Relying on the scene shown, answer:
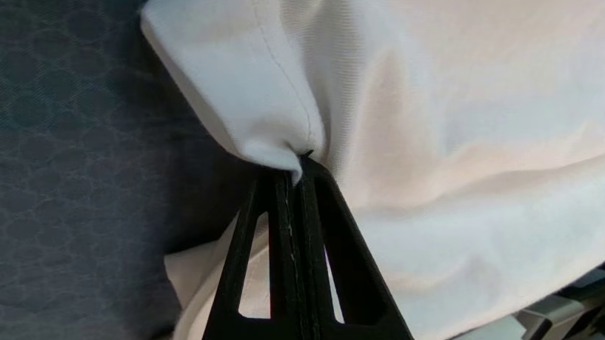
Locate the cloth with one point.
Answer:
(439, 101)

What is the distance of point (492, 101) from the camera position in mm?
185

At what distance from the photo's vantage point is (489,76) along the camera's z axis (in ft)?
0.589

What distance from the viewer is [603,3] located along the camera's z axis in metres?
0.186

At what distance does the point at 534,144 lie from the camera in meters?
0.205

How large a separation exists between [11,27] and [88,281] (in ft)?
0.294

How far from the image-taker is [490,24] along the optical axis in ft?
0.535

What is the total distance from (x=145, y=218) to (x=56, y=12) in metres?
0.072

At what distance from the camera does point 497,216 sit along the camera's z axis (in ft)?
0.704

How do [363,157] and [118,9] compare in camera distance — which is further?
[363,157]

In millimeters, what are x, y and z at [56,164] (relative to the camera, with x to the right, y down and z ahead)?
(-67, -2, 125)

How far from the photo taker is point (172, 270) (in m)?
0.163

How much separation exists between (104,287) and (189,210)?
41mm

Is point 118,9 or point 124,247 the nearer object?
point 118,9

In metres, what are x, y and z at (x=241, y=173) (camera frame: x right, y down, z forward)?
(-0.021, 0.001, 0.160)

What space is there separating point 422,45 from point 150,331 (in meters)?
0.146

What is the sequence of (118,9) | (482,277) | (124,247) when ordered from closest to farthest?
(118,9)
(124,247)
(482,277)

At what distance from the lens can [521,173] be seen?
0.220 m
